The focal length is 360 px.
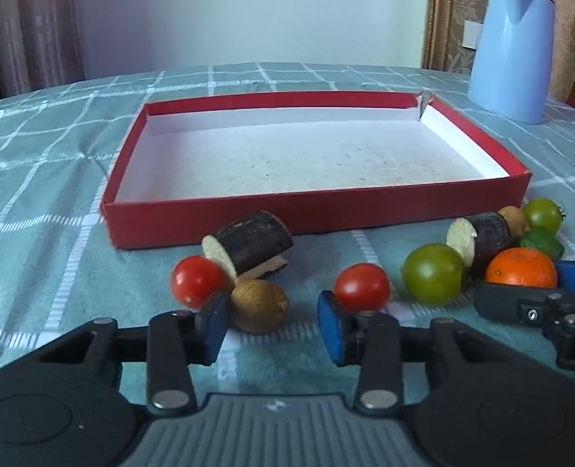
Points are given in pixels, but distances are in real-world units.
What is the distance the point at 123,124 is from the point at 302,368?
0.345 m

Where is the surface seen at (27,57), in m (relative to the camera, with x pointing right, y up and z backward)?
(-0.867, 0.574, -0.837)

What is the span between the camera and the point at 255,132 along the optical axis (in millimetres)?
342

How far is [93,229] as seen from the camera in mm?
217

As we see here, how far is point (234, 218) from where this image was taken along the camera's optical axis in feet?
0.668

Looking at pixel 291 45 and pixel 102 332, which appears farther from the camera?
pixel 291 45

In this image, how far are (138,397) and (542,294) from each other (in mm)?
182

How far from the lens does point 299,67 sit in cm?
61.5

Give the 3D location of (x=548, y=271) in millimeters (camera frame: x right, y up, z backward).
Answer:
(141, -23, -153)

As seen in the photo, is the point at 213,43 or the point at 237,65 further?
the point at 213,43

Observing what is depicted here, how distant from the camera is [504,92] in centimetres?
46.9

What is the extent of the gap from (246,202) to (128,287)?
82 millimetres

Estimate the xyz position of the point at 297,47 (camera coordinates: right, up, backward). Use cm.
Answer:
(3.7, 61.1, -105.7)

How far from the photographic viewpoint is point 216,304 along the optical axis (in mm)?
128

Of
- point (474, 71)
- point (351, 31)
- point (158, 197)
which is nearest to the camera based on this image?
point (158, 197)

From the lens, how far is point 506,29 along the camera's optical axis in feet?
1.373

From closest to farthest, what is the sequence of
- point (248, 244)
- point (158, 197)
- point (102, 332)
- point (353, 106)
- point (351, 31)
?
point (102, 332), point (248, 244), point (158, 197), point (353, 106), point (351, 31)

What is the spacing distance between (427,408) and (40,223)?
0.264m

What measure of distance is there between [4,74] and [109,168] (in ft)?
2.842

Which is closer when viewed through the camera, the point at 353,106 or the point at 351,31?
the point at 353,106

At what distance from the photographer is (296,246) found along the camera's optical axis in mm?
216

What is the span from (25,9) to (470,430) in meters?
1.351

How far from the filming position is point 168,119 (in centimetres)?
33.5
